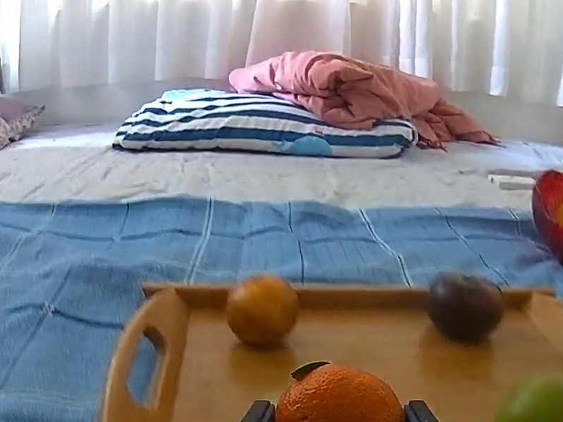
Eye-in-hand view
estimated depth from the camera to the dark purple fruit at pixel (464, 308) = 397 mm
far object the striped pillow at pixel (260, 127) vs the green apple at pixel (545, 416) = The striped pillow
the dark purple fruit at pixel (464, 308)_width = 62 mm
